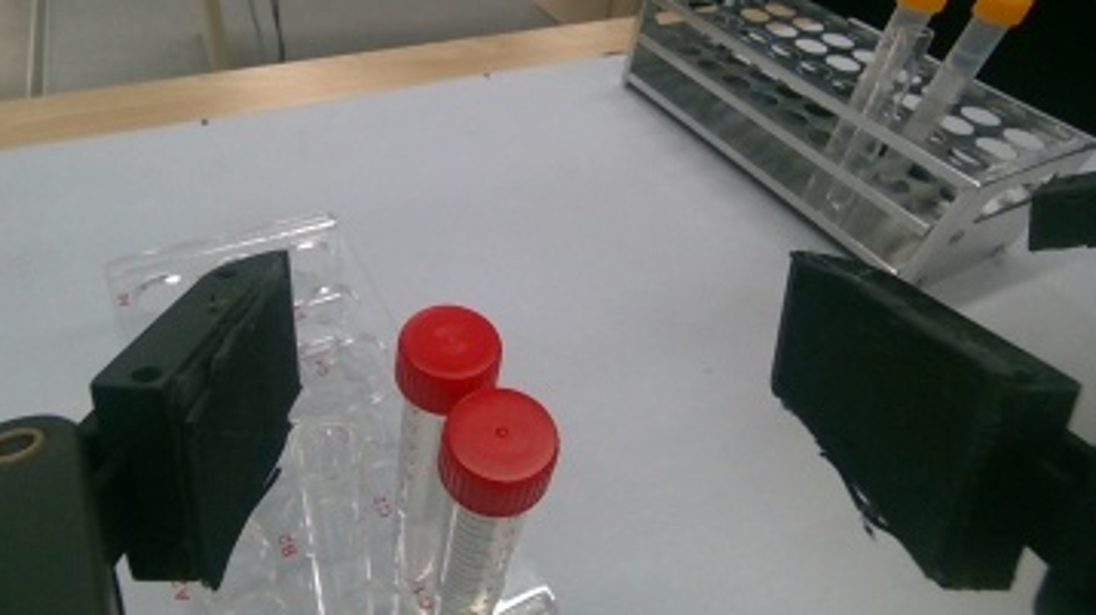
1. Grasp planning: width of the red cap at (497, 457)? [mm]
19 mm.
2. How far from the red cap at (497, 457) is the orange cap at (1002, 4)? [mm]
354 mm.
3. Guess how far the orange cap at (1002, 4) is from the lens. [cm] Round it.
31 cm.
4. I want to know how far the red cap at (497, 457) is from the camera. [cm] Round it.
11 cm.
